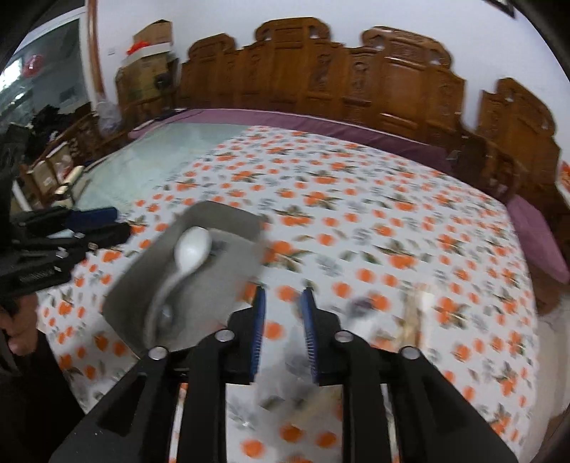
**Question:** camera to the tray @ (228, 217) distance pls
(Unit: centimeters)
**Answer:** Roughly 29.8 cm.

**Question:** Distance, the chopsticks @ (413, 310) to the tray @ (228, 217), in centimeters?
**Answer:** Looks like 27.6 cm.

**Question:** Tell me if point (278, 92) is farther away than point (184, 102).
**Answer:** Nope

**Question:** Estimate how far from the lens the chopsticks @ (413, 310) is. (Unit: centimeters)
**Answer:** Close to 22.9 cm.

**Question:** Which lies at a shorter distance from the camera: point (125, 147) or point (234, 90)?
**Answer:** Pretty sure it's point (125, 147).

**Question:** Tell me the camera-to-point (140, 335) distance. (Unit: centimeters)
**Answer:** Estimated at 20.7 cm.

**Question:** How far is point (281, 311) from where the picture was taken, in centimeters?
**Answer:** Around 24.0 cm.

